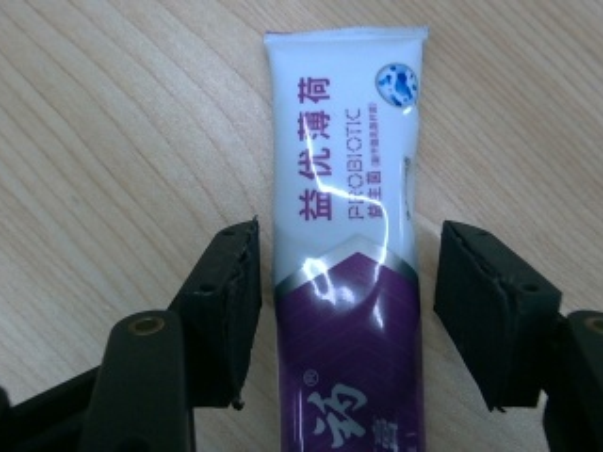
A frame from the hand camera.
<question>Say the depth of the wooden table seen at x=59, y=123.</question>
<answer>4.8in.</answer>
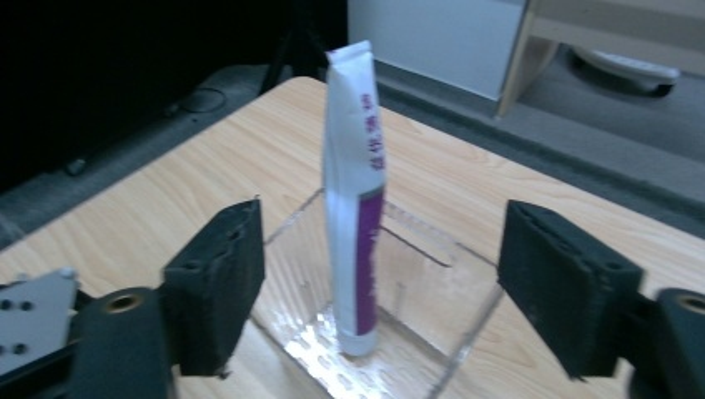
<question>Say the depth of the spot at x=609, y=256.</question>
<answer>2.7in.</answer>
